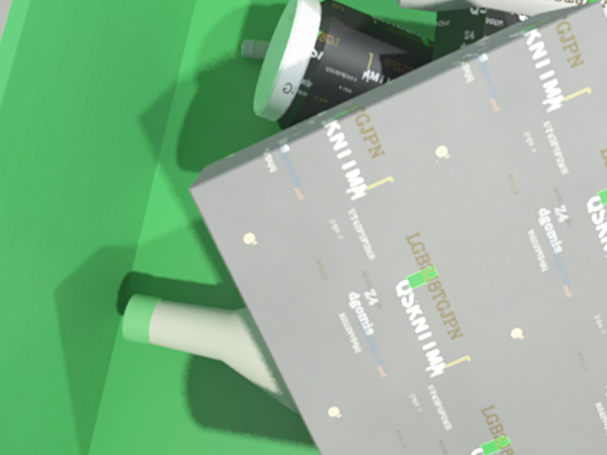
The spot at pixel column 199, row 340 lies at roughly 44.1 cm from the camera.
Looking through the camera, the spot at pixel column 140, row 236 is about 51.5 cm away.
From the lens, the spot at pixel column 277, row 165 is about 28.0 cm away.
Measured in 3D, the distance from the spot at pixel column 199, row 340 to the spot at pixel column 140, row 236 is 11.1 cm.
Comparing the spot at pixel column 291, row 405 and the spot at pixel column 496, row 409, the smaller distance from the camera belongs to the spot at pixel column 496, row 409.
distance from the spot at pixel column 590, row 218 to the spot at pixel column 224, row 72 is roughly 32.3 cm
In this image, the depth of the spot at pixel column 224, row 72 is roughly 53.5 cm.
